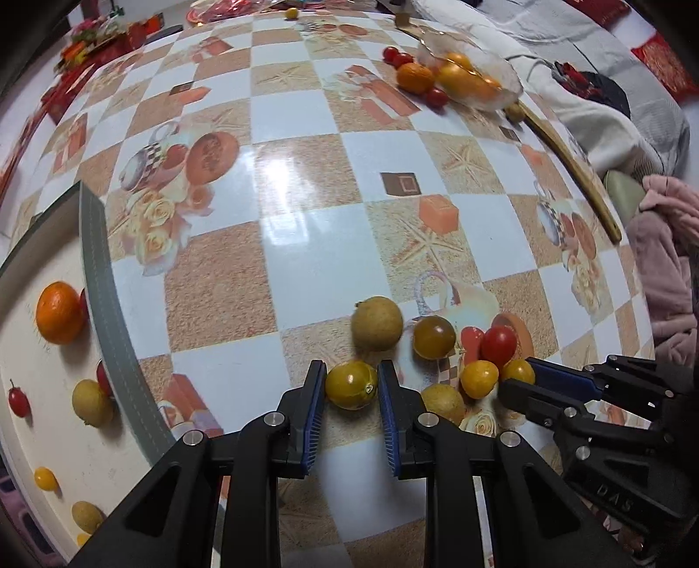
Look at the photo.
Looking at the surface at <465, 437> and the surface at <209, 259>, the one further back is the surface at <209, 259>.
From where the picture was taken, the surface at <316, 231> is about 0.150m away.
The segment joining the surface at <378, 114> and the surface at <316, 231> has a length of 0.126m.
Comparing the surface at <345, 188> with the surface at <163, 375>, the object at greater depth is the surface at <345, 188>.
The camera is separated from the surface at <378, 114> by 0.184m.
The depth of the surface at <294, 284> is 0.141m.
